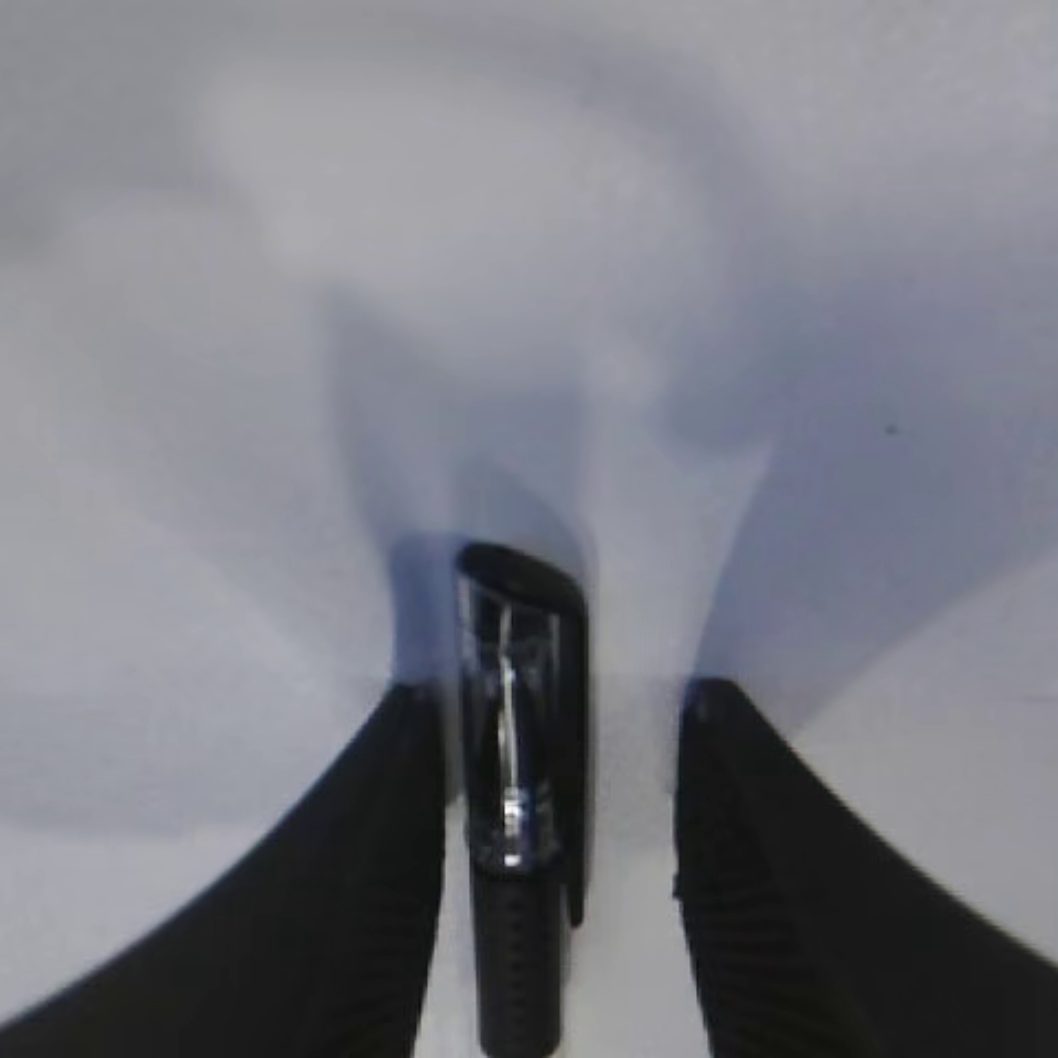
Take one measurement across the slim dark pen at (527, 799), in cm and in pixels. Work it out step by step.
Real span: about 1.3 cm
Endpoints: (468, 802), (587, 798)
Span in the image = sqrt((587 - 468)^2 + (802 - 798)^2) = 119 px
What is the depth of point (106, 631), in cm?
11.6
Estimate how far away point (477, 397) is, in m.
0.103
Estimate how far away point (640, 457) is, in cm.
10.6
